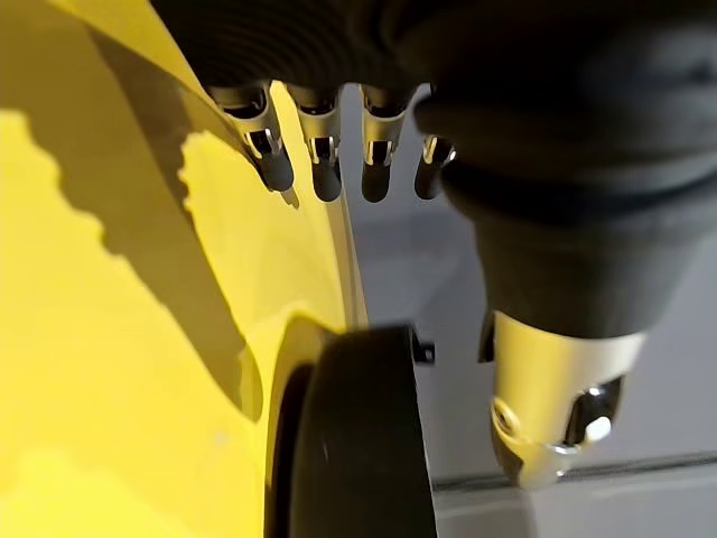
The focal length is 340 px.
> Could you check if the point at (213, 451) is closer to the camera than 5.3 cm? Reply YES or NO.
NO
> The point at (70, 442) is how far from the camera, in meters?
0.077 m
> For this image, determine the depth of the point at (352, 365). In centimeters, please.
13.5 cm
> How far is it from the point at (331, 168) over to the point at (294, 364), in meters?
0.082 m
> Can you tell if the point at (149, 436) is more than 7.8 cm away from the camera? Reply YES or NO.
YES
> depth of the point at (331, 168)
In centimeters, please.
13.8 cm
